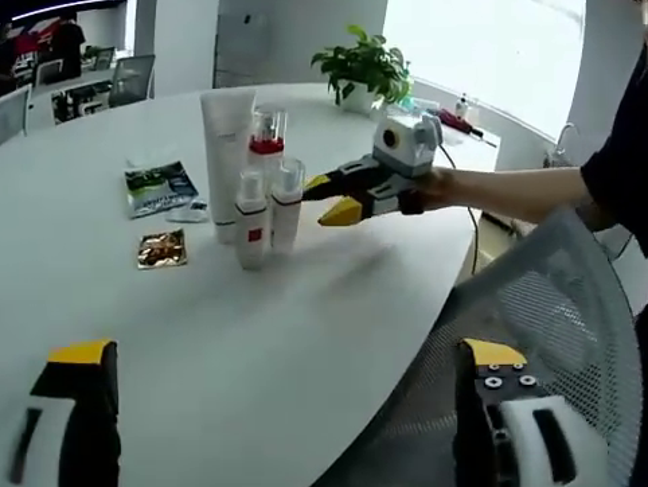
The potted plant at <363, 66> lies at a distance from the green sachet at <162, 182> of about 843 millimetres.
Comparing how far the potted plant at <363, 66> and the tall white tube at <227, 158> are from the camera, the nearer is the tall white tube.
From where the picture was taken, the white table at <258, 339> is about 258 millimetres away.
